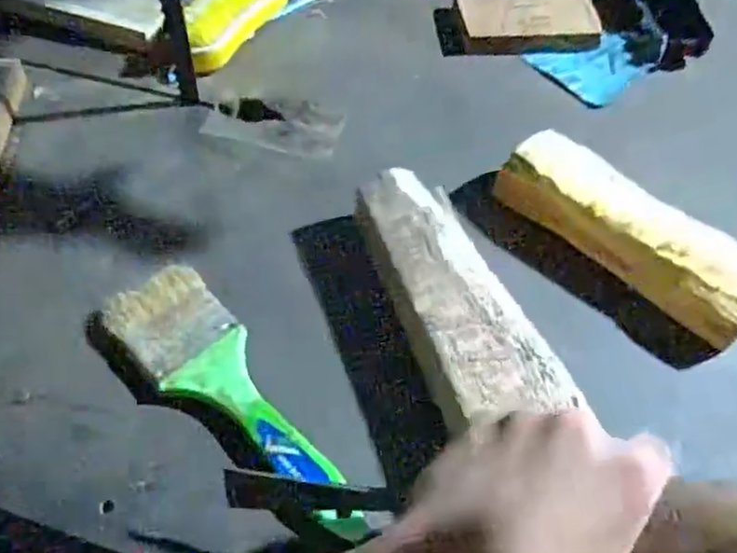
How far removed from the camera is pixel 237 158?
19.87 inches

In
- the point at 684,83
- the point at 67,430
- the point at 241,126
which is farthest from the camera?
the point at 684,83

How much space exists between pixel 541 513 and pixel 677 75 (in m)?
0.62

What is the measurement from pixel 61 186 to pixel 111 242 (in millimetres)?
58

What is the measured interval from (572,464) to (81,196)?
1.188 ft

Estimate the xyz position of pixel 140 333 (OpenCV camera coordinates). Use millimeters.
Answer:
(-133, 33, 391)

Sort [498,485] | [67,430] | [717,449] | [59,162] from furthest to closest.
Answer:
[59,162] → [717,449] → [67,430] → [498,485]

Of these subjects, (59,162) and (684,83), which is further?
(684,83)

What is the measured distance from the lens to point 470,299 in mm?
396

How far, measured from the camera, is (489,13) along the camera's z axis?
596mm

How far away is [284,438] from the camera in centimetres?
36.5

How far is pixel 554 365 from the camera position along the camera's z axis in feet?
1.24

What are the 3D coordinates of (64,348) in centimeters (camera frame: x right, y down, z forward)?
(-18.3, 4.3, 40.0)

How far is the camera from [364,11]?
60.8 centimetres

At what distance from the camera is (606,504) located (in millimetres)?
268

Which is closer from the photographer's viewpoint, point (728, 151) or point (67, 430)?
point (67, 430)

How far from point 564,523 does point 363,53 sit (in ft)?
1.40

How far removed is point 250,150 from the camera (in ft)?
1.67

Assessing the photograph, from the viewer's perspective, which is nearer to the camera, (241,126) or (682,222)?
(682,222)

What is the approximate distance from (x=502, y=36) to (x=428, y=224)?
250 millimetres

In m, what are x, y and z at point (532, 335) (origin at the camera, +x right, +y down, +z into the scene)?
(0.090, 0.032, 0.390)

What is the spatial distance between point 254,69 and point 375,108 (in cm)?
11.1

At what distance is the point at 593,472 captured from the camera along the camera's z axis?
269 millimetres
